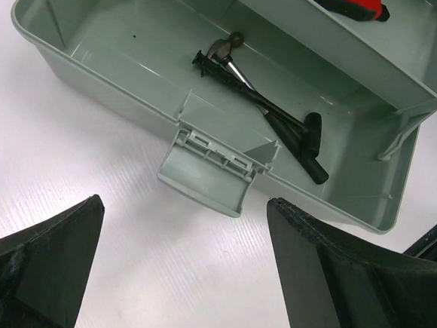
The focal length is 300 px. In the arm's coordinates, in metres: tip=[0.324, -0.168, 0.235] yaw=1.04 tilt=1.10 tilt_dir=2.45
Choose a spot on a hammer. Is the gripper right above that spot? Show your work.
Hammer: at (221, 50)
Going straight down, the gripper lands at: (140, 218)
Offset right in the image ≈ 0.096 m
Offset up in the image ≈ 0.218 m
Image right, in the arm's axes = (cos(yaw), sin(yaw)) = (cos(1.04), sin(1.04)) = (0.506, 0.862)
Image up, in the arm's axes = (-sin(yaw), cos(yaw)) = (-0.862, 0.506)
Move = offset right · image right + offset up · image up = 0.096 · (0.506, 0.862) + 0.218 · (-0.862, 0.506) = (-0.139, 0.193) m
Target = tip + move = (0.324, -0.168) + (-0.139, 0.193) = (0.185, 0.025) m
Distance to move = √((-0.139)² + 0.193²) = 0.238 m
Lined up (within 0.02 m)? 0.238 ≥ 0.02, so no
